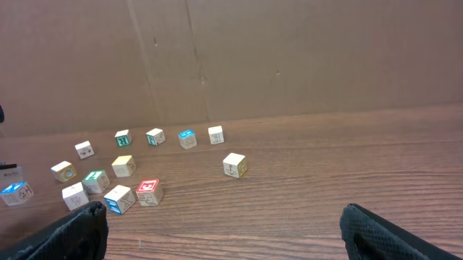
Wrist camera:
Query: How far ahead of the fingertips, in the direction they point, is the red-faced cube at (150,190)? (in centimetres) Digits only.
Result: 22.0
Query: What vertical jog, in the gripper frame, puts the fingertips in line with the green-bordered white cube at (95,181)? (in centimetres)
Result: down 18.8
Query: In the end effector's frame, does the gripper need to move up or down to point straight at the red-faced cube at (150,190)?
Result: down
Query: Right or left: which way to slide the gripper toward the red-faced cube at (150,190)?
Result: left
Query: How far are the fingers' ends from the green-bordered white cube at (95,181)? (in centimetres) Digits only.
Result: 40.6
